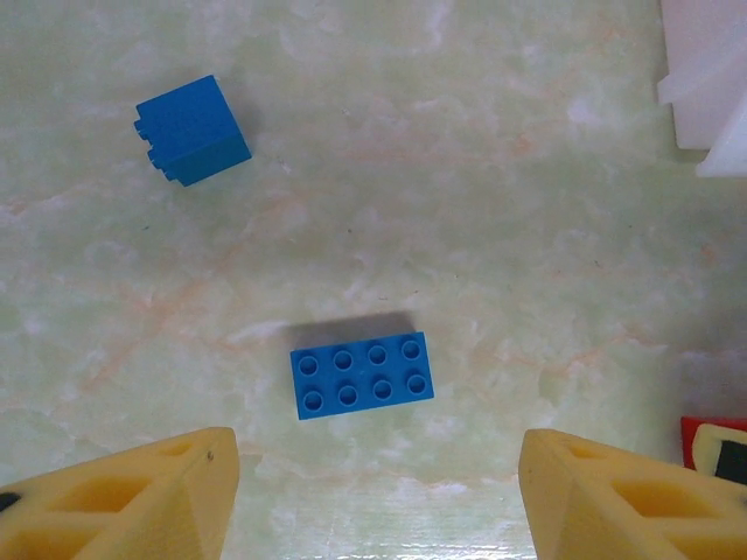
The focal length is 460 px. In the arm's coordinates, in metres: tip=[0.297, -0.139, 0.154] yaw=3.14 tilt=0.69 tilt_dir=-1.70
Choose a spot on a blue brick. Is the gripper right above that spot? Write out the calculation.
Blue brick: pixel (362, 376)
Spot straight below the gripper: (352, 388)
Offset right in the image ≈ 0.005 m
Offset up in the image ≈ 0.005 m
Image right, in the arm's axes = (cos(yaw), sin(yaw)) = (cos(3.14), sin(3.14)) = (-1.000, 0.002)
Image up, in the arm's axes = (-sin(yaw), cos(yaw)) = (-0.002, -1.000)
Move = offset right · image right + offset up · image up = 0.005 · (-1.000, 0.002) + 0.005 · (-0.002, -1.000) = (-0.005, -0.005) m
New position = tip + move = (0.297, -0.139) + (-0.005, -0.005) = (0.292, -0.144) m
Length of the move = √((-0.005)² + (-0.005)²) = 0.007 m
Lined up (within 0.02 m)? 0.007 < 0.02, so yes
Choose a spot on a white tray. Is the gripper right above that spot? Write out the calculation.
White tray: pixel (706, 82)
Spot straight below the gripper: (352, 388)
Offset right in the image ≈ 0.181 m
Offset up in the image ≈ 0.156 m
Image right, in the arm's axes = (cos(yaw), sin(yaw)) = (cos(3.14), sin(3.14)) = (-1.000, 0.002)
Image up, in the arm's axes = (-sin(yaw), cos(yaw)) = (-0.002, -1.000)
Move = offset right · image right + offset up · image up = 0.181 · (-1.000, 0.002) + 0.156 · (-0.002, -1.000) = (-0.181, -0.156) m
New position = tip + move = (0.297, -0.139) + (-0.181, -0.156) = (0.116, -0.295) m
Length of the move = √((-0.181)² + (-0.156)²) = 0.239 m
Lined up (within 0.02 m)? 0.239 ≥ 0.02, so no
